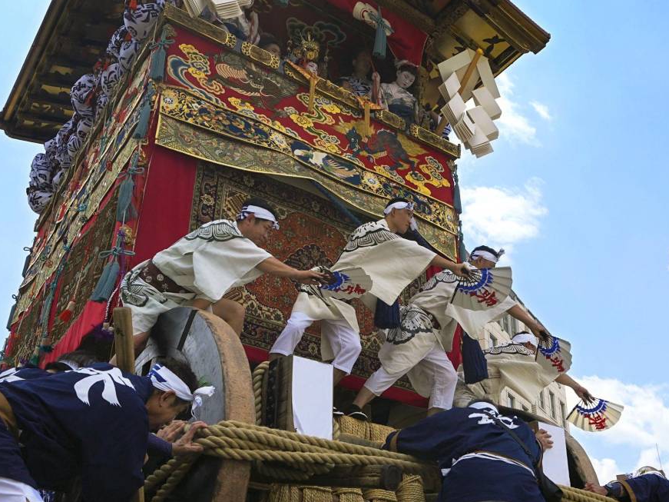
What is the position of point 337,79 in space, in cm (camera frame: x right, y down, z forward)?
(3, -168, 781)

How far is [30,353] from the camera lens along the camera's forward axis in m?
7.40

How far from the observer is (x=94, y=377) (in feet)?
8.69

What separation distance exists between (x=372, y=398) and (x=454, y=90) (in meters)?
3.71

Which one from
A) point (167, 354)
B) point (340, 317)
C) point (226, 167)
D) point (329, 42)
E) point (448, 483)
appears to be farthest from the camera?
point (329, 42)

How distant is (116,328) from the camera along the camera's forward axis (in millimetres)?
3366

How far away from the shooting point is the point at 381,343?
5.86 metres

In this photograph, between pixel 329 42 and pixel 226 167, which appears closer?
pixel 226 167

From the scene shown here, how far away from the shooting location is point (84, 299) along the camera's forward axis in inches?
239

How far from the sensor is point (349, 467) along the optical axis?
10.1 ft

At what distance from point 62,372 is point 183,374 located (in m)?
0.99

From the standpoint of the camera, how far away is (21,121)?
1016 centimetres

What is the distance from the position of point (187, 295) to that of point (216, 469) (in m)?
1.67

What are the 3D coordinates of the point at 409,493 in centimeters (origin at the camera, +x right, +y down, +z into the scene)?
(31, 101, 326)

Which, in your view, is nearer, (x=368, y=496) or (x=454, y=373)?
(x=368, y=496)

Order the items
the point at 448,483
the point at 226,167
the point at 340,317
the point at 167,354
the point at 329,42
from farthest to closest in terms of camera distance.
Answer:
the point at 329,42 → the point at 226,167 → the point at 340,317 → the point at 167,354 → the point at 448,483

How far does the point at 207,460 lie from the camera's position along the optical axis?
9.31 ft

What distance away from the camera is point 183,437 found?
2.75 metres

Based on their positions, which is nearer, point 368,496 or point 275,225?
point 368,496

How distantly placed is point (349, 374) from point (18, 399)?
297 cm

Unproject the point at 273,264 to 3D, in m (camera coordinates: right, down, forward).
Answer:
(-0.33, 0.08, 4.35)

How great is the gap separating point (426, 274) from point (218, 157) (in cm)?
190

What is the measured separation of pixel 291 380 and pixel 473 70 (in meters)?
5.49
